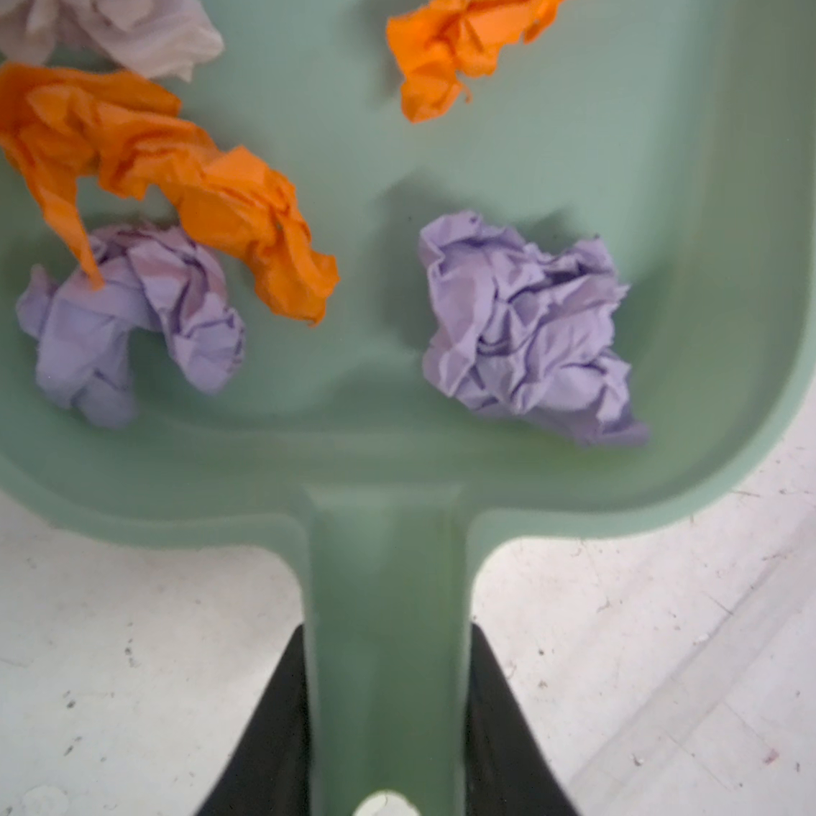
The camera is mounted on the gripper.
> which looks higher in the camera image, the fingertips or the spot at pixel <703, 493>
The spot at pixel <703, 493> is higher in the camera image.
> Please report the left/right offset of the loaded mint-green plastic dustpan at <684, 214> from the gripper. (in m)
0.060 m to the right, approximately.
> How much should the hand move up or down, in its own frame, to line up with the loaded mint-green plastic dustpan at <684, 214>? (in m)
Go 0.072 m up.
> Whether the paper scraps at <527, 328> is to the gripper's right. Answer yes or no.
yes
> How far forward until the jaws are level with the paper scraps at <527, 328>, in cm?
1.7 cm in the pointing direction.
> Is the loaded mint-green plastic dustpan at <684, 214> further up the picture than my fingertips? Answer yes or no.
Yes.
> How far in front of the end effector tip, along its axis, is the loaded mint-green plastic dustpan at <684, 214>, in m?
Looks like 0.039 m.
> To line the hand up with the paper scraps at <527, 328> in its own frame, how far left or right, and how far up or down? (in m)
You'd move 0.025 m to the right and 0.057 m up.
